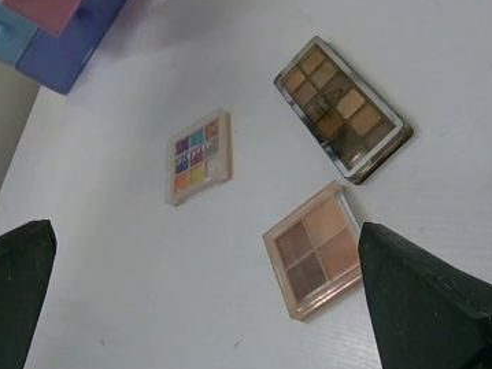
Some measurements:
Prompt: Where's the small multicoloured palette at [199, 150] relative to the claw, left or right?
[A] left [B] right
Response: A

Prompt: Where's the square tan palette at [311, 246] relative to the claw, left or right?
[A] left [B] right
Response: B

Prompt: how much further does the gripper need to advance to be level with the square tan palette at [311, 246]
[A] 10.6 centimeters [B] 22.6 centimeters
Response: A

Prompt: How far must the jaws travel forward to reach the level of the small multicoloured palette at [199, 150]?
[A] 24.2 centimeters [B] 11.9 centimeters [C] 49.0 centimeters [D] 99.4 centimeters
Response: A

